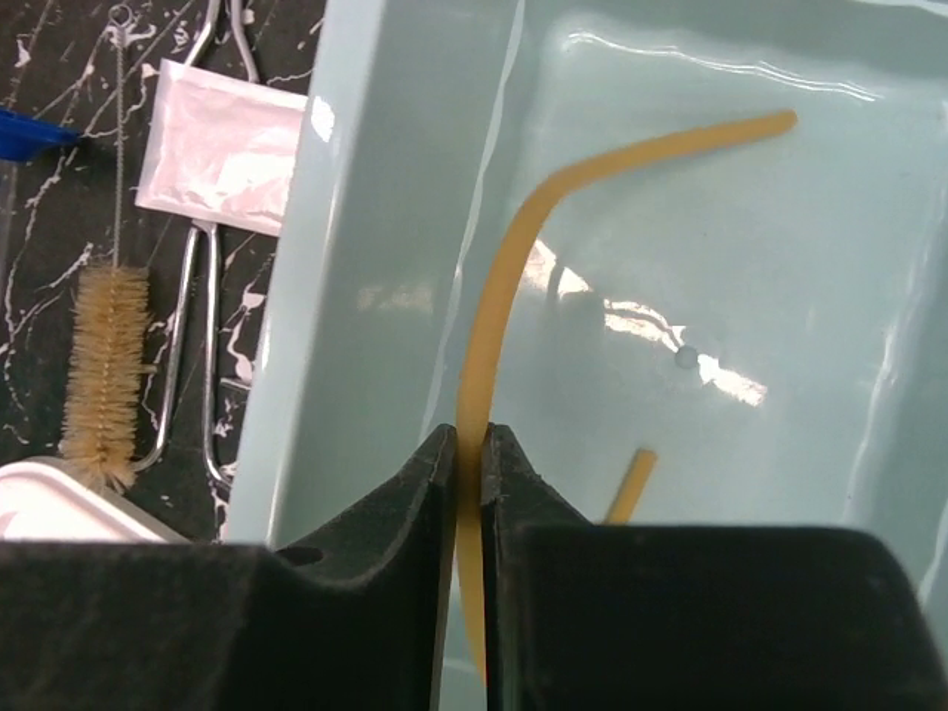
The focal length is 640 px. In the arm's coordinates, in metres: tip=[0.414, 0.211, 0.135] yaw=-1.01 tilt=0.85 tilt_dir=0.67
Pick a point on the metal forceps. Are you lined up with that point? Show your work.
Metal forceps: pixel (208, 296)
Going straight down, the gripper lands at: (514, 396)
Error right in the picture ~ -0.131 m
Error up in the picture ~ 0.042 m
Picture right, in the arm's axes = (cos(yaw), sin(yaw)) = (cos(-1.01), sin(-1.01)) = (0.532, -0.847)
Picture up, in the arm's axes = (-sin(yaw), cos(yaw)) = (0.847, 0.532)
Move = error right * picture right + error up * picture up = -0.131 * (0.532, -0.847) + 0.042 * (0.847, 0.532) = (-0.034, 0.133) m
Target = tip + move = (0.414, 0.211) + (-0.034, 0.133) = (0.380, 0.344) m
Distance to move = sqrt((-0.034)**2 + 0.133**2) = 0.137 m
Lined up (within 0.02 m)? 0.137 >= 0.02, so no
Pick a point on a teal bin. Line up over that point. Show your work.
Teal bin: pixel (347, 222)
Going straight down, the gripper lands at: (514, 396)
Error right in the picture ~ -0.019 m
Error up in the picture ~ 0.045 m
Picture right, in the arm's axes = (cos(yaw), sin(yaw)) = (cos(-1.01), sin(-1.01)) = (0.532, -0.847)
Picture up, in the arm's axes = (-sin(yaw), cos(yaw)) = (0.847, 0.532)
Move = error right * picture right + error up * picture up = -0.019 * (0.532, -0.847) + 0.045 * (0.847, 0.532) = (0.028, 0.040) m
Target = tip + move = (0.414, 0.211) + (0.028, 0.040) = (0.442, 0.251) m
Distance to move = sqrt(0.028**2 + 0.040**2) = 0.049 m
Lined up before the move (within 0.02 m)? 0.049 >= 0.02, so no
